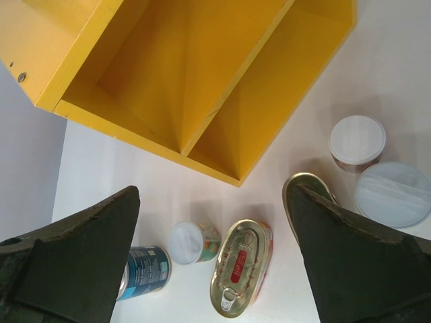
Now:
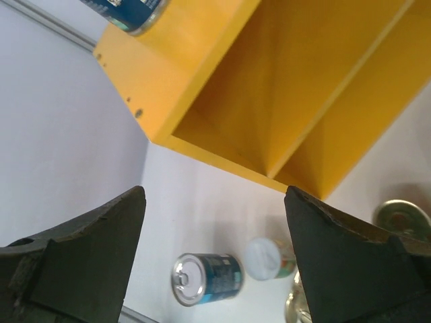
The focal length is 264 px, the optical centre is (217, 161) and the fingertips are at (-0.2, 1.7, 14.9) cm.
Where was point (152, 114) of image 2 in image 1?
[37, 77]
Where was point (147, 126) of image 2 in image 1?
[31, 91]
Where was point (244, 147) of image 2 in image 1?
[157, 126]
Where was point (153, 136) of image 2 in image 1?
[37, 100]
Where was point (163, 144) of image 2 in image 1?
[52, 109]
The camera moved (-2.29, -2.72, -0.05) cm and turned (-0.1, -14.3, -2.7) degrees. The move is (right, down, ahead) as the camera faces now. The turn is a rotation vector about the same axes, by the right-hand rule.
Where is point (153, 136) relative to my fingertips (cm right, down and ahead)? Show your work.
Same point in image 1: (37, 100)
Lens distortion: small
Without the rotation = (37, 100) rotated by (0.1, 14.3, 2.7) degrees = (123, 101)
Parallax in y = 101 - 136 = -35 px
Pixels from centre = 101 - 161 = -60 px
Depth = (focal length × move down - pixels from centre × move ahead) / parallax = (264 × (-2.72) - (-60) × (-0.05)) / (-35) = (-718.08 - 3) / (-35) = -721.08 / (-35) = 20.6 cm
Right of the camera = (x - centre x) × depth / focal length = (153 - 217) × 20.6 / 264 = -5.0 cm
Down from the camera = (y - centre y) × depth / focal length = (136 - 161) × 20.6 / 264 = -2.0 cm
Offset = (right, down, depth) - fingertips = (-5.0, -2.0, 20.6) - (-0.2, 1.7, 14.9) = (-4.8, -3.7, 5.7) cm
Between the fingers? no
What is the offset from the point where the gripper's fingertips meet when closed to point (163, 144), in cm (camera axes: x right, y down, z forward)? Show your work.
Same point in image 1: (52, 109)
Lens distortion: small
Without the rotation = (52, 109) rotated by (0.1, 14.3, 2.7) degrees = (135, 109)
Parallax in y = 109 - 144 = -35 px
Pixels from centre = 109 - 161 = -52 px
Depth = (focal length × move down - pixels from centre × move ahead) / parallax = (264 × (-2.72) - (-52) × (-0.05)) / (-35) = (-718.08 - 2.6) / (-35) = -720.68 / (-35) = 20.6 cm
Right of the camera = (x - centre x) × depth / focal length = (163 - 217) × 20.6 / 264 = -4.2 cm
Down from the camera = (y - centre y) × depth / focal length = (144 - 161) × 20.6 / 264 = -1.3 cm
Offset = (right, down, depth) - fingertips = (-4.2, -1.3, 20.6) - (-0.2, 1.7, 14.9) = (-4.0, -3.0, 5.7) cm
Between the fingers? no
